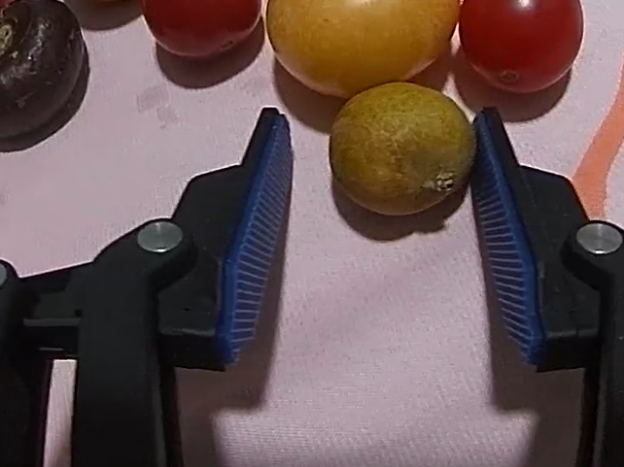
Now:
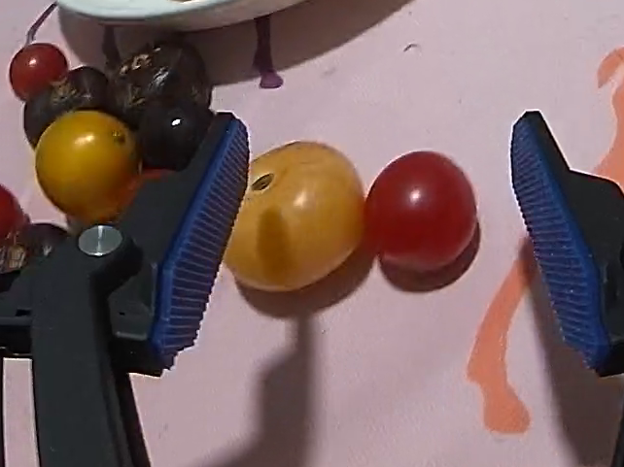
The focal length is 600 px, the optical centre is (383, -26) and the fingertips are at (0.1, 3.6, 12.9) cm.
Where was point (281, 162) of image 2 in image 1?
out of view
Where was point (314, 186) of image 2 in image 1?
out of view
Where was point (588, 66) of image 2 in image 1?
out of view
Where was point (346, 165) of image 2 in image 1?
out of view
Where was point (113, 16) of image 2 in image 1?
out of view
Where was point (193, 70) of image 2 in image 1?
out of view
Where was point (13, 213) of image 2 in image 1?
out of view
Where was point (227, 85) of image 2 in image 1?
out of view
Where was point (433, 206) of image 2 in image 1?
[543, 16]
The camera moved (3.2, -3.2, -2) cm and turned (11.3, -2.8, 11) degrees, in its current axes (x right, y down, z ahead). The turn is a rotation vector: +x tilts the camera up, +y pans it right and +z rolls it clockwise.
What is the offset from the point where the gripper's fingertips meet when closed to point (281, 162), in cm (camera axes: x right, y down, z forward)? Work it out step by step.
In image 1: out of view, so can't triangulate
Estimated depth ≈ 15.2 cm
Right of the camera ≈ -2.7 cm
Down from the camera ≈ 5.0 cm
From the fingertips = (right, down, depth) - fingertips = (-2.7, 5.0, 15.2) - (0.1, 3.6, 12.9) = (-2.8, 1.4, 2.3) cm
Between the fingers? no
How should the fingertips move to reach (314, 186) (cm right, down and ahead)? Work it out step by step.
In image 1: out of view, so can't triangulate
Estimated depth ≈ 14.2 cm
Right of the camera ≈ -1.7 cm
Down from the camera ≈ 5.3 cm
From the fingertips = (right, down, depth) - fingertips = (-1.7, 5.3, 14.2) - (0.1, 3.6, 12.9) = (-1.8, 1.7, 1.3) cm
Between the fingers? no
